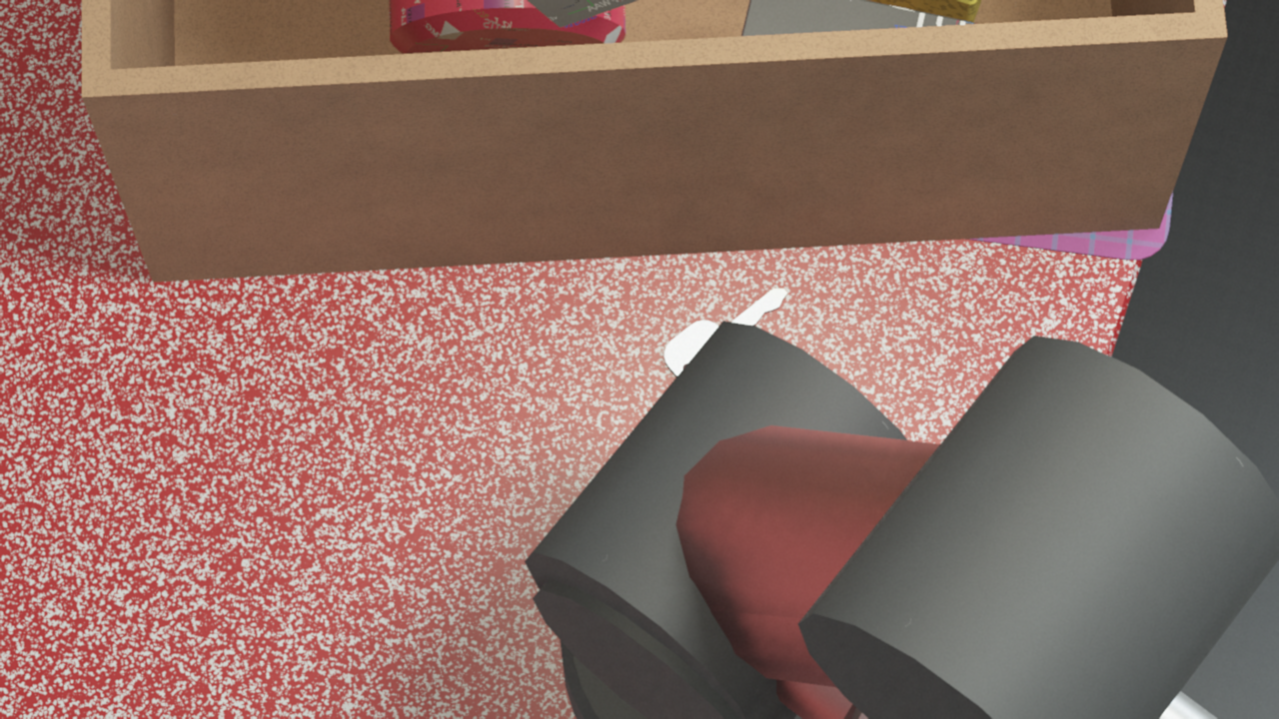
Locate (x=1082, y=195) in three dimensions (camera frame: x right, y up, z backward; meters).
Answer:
(0.163, 0.060, -1.287)

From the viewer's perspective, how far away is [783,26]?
1266mm

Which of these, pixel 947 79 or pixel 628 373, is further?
pixel 628 373

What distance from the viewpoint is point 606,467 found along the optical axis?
1132 mm

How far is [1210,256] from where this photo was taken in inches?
86.32

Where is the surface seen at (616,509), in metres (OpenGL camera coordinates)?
(-0.007, -0.048, -1.110)

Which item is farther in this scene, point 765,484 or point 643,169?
point 643,169

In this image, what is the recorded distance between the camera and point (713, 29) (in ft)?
4.426

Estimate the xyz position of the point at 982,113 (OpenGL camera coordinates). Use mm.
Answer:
(119, 85, -1211)

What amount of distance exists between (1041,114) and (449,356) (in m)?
0.245

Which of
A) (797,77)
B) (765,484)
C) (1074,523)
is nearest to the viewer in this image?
(1074,523)

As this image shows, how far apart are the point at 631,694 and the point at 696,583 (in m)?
0.099

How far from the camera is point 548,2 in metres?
1.198

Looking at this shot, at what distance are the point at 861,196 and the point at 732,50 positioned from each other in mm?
131

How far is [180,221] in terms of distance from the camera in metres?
1.264

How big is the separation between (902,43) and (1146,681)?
1.011ft

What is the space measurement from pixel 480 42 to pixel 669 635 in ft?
0.920

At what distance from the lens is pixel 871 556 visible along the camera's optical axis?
3.074ft

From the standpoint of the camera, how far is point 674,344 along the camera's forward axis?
51.42 inches

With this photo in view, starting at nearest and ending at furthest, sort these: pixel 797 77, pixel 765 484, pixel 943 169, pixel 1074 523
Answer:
pixel 1074 523 < pixel 765 484 < pixel 797 77 < pixel 943 169

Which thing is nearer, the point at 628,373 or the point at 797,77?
the point at 797,77

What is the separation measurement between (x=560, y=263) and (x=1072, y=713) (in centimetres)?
45.4

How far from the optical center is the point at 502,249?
1.306 meters
